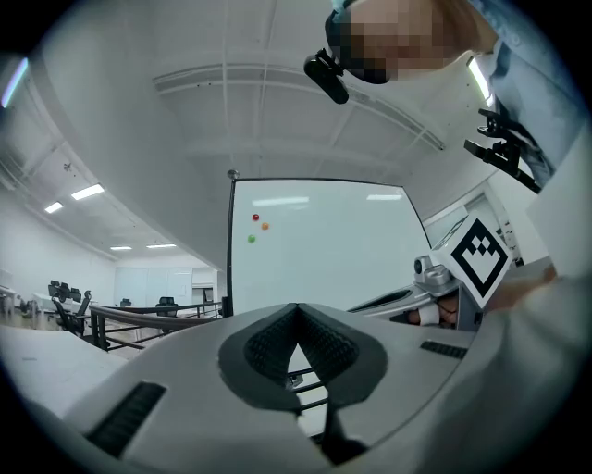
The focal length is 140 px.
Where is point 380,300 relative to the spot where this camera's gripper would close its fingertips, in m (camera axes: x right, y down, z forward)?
(0.108, 0.034, 0.057)

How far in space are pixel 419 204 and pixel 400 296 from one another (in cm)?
460.9

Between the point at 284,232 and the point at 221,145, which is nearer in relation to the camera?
the point at 284,232

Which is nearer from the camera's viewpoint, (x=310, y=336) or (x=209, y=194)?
(x=310, y=336)

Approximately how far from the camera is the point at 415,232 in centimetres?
74.5

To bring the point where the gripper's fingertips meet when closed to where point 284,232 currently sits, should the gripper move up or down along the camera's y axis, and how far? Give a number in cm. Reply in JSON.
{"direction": "up", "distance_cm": 7.4}

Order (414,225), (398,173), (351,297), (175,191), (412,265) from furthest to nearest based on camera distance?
(398,173) > (175,191) > (414,225) > (412,265) > (351,297)

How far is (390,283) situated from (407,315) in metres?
0.616

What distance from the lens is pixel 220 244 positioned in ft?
12.650

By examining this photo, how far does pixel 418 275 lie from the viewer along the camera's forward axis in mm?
136

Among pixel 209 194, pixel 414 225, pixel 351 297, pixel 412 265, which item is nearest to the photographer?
pixel 351 297

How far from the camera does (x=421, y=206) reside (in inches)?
122.98

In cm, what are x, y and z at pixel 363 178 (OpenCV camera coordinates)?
(177.3, -158.2, 334.3)

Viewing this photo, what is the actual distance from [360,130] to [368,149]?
0.541 meters

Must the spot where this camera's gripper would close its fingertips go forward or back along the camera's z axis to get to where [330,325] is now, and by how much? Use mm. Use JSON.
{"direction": "back", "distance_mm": 42}

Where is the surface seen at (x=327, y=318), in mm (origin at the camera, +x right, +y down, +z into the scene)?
(18, 48, 75)

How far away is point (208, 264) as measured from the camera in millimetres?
3623

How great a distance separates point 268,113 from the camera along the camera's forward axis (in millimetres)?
1749

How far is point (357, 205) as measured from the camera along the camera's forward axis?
732 mm

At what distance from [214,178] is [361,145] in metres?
3.171

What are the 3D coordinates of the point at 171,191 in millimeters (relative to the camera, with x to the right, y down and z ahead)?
(-2058, -762, 1768)

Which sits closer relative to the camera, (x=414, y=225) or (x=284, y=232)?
(x=284, y=232)

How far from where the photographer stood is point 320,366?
71 millimetres

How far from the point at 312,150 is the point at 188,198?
2.601 metres

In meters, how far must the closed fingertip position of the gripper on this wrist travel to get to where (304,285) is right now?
0.441

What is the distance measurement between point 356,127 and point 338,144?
1.622ft

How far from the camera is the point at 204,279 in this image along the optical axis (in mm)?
4136
